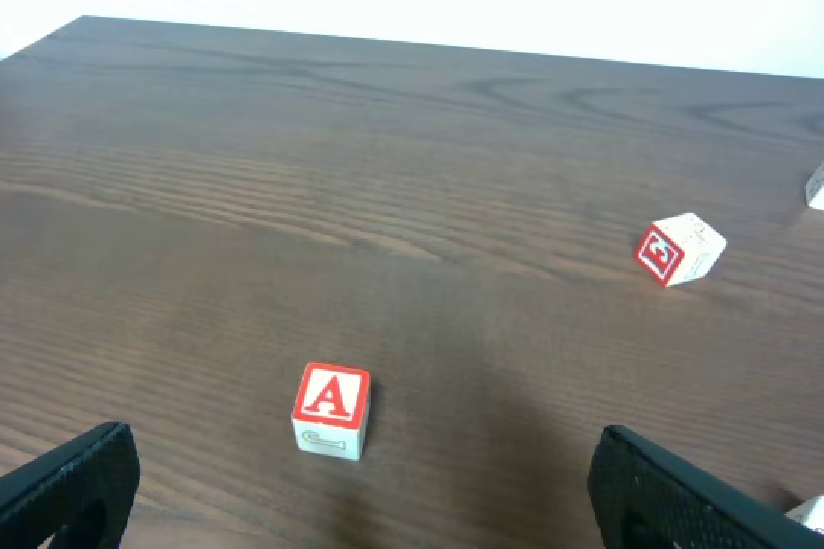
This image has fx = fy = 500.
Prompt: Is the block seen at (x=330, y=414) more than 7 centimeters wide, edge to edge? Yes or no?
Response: No

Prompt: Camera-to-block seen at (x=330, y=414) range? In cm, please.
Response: 21.3 centimeters

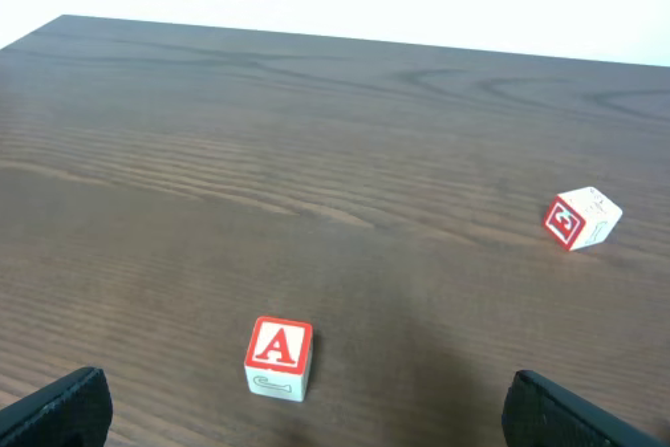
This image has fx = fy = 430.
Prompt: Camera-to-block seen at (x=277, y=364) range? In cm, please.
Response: 21.2 centimeters

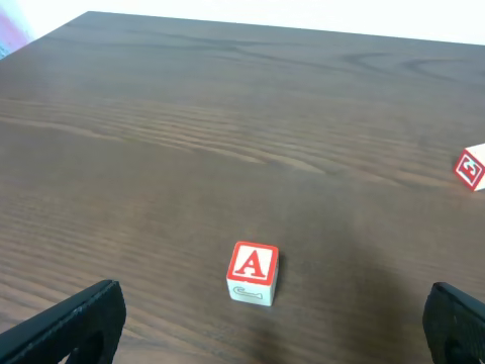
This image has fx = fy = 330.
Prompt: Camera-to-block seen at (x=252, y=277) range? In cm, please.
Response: 21.2 centimeters

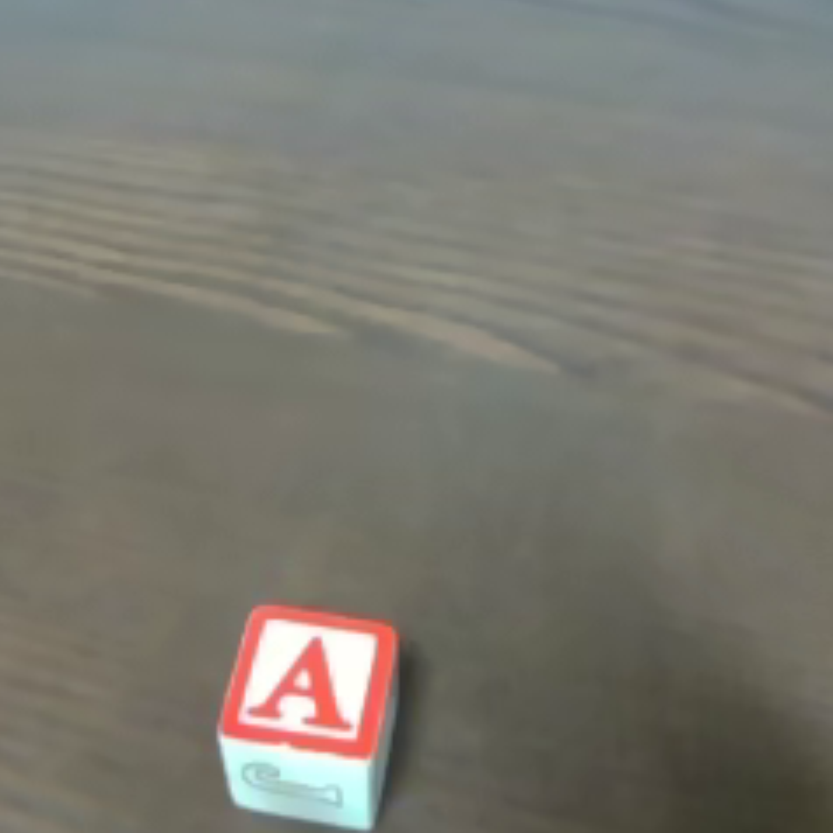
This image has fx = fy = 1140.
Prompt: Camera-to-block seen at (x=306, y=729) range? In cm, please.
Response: 21.3 centimeters

